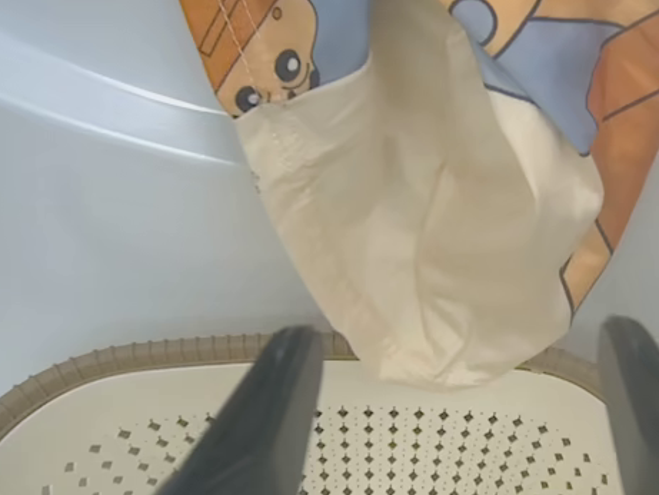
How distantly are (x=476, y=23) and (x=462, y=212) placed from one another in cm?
5.9

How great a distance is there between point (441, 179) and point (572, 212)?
4.2cm

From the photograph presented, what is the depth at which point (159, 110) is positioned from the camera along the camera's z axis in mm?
247

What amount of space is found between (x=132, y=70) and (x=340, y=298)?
0.326 ft

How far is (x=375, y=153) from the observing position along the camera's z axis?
0.704ft

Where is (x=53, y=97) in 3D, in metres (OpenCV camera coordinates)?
(-0.085, -0.047, 0.239)

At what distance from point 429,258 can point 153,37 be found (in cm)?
11.0

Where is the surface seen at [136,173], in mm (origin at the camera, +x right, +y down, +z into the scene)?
(-64, -25, 256)

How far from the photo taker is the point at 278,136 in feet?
0.671

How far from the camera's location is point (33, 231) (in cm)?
28.5

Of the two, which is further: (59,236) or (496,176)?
(59,236)

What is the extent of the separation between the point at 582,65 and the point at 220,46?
0.097 m

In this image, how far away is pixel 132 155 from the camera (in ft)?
0.816

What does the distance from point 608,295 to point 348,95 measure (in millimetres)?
161

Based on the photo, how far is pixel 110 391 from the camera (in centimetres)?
31.6

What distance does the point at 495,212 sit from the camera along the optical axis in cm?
19.4

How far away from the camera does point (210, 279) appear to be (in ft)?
0.994

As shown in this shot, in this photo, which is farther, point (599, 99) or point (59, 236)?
point (59, 236)

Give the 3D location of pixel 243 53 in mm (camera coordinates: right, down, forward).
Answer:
(-23, -52, 196)

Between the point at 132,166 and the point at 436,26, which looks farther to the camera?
the point at 132,166

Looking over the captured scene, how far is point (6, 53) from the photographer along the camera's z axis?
0.233 metres
